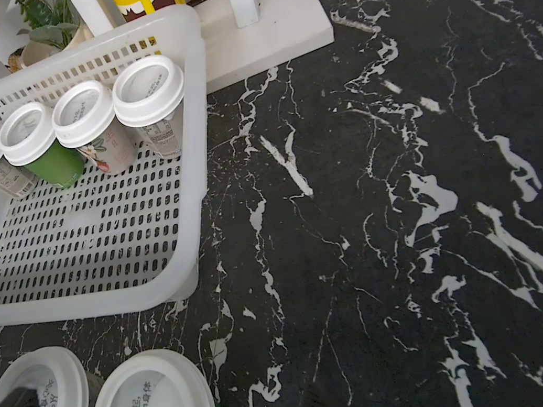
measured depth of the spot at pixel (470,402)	23.6 centimeters
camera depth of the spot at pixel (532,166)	29.6 centimeters
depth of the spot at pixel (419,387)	24.2 centimeters
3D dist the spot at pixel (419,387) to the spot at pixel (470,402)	2.4 centimeters
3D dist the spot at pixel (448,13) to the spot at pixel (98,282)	40.1 centimeters
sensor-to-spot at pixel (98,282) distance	30.6 centimeters
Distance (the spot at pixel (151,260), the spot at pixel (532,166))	28.7 centimeters
